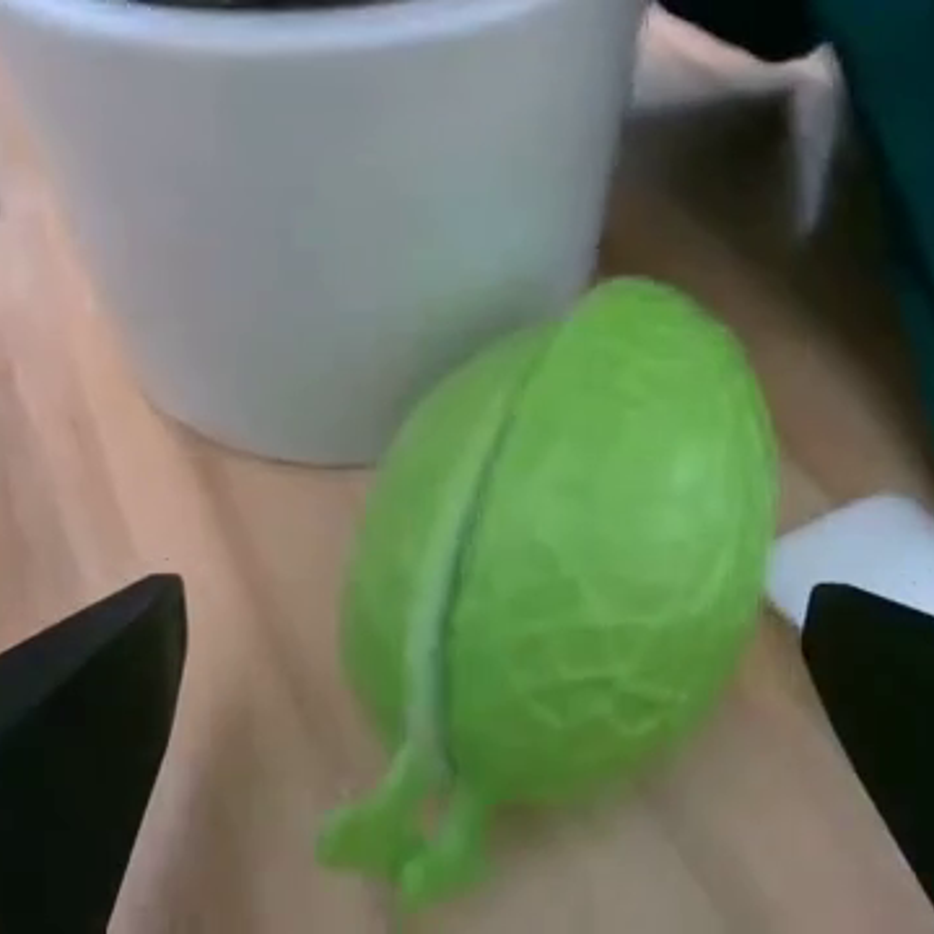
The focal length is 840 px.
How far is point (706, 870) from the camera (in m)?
0.111
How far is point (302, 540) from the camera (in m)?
0.144
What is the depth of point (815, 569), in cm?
13.7
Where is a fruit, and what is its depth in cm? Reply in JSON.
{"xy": [561, 585], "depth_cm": 8.7}
